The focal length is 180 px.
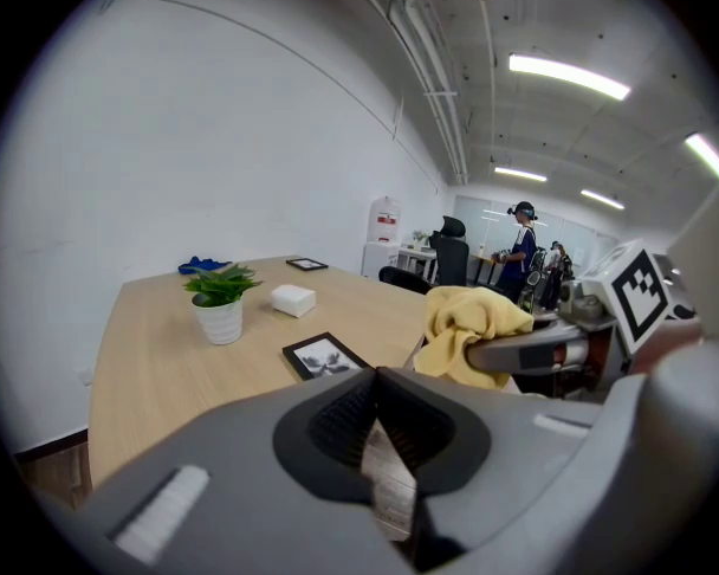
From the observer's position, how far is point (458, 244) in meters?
1.50

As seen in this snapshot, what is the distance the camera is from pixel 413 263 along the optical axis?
3.44 metres

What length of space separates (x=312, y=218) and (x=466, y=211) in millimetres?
4992

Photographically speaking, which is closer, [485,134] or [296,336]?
[296,336]

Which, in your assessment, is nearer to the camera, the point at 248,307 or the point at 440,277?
the point at 248,307

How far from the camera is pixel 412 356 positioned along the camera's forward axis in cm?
38.9

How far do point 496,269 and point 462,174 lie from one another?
269.1cm

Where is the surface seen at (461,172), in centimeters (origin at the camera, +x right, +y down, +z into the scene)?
(262.1, -299.7, 369.6)

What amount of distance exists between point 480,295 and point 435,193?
184.76 inches

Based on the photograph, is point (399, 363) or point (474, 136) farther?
point (474, 136)

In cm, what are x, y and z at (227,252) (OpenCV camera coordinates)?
(-73.5, -19.1, 86.0)

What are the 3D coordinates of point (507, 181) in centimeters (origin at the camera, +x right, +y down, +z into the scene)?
(416.6, -300.5, 362.9)

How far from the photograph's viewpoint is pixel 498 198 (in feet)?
12.76

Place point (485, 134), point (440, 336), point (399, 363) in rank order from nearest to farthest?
point (440, 336)
point (399, 363)
point (485, 134)

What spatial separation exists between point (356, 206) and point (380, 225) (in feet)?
1.13

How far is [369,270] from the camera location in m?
2.02

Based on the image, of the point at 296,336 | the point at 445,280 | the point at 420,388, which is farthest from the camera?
the point at 445,280

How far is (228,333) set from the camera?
31.8cm

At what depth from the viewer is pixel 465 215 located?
4490 mm

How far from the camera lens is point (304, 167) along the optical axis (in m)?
1.07

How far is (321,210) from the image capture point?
1.32 meters

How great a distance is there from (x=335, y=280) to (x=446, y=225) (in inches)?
46.70

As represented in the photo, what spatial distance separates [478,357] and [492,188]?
603.2 centimetres
